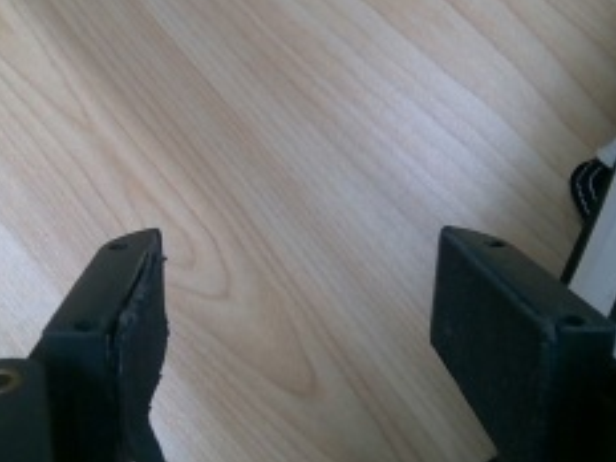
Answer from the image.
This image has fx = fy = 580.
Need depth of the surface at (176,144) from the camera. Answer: ~17 centimetres
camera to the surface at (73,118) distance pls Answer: ~17 centimetres
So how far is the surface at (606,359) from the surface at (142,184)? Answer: ~13 centimetres
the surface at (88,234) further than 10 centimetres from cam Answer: yep
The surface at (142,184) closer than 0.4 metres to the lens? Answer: yep
